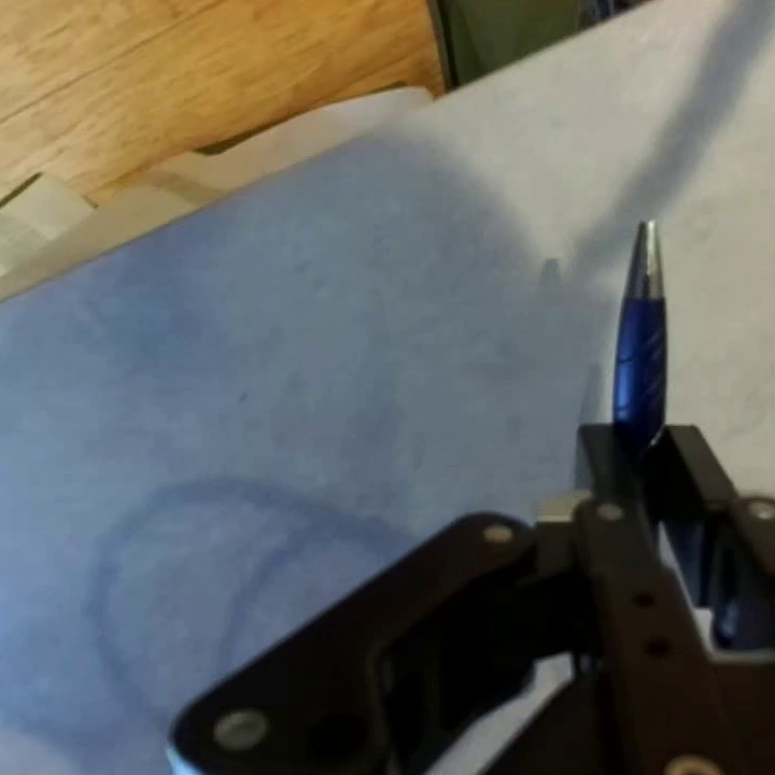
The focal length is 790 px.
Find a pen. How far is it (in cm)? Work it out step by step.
Position in the image: (642, 362)
Opposite edges: (637, 456), (643, 222)
Apparent size = √((643 − 637)² + (456 − 222)²) = 234 px
Physical size ≈ 5.1 cm
Distance from the camera = focal length × physical size ÷ apparent size = 790 × 5.1 ÷ 234 = 17.2 cm
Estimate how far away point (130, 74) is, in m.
0.946
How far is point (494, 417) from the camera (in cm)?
24.4
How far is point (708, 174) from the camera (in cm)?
21.3
